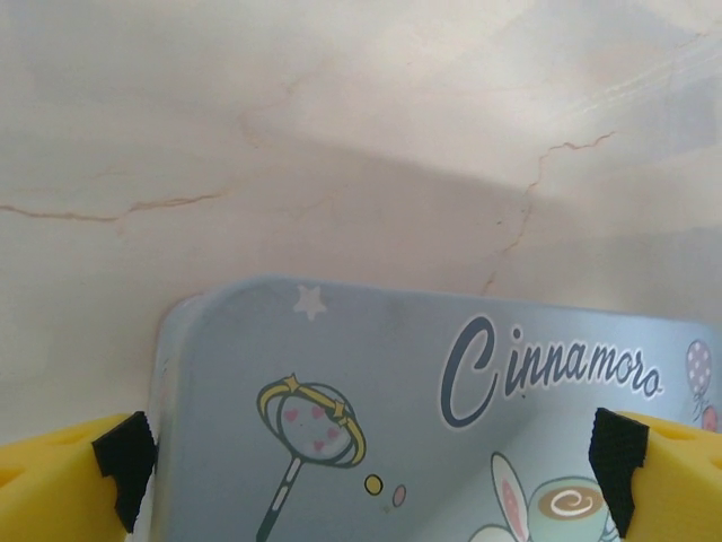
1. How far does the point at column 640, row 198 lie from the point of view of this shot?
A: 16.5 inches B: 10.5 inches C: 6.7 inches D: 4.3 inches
B
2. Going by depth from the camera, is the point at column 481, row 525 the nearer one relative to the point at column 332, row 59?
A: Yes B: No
A
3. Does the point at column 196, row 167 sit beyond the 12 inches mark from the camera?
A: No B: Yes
A
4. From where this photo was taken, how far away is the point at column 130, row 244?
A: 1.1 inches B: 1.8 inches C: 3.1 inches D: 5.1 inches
D
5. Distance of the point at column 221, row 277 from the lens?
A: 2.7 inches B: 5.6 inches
B
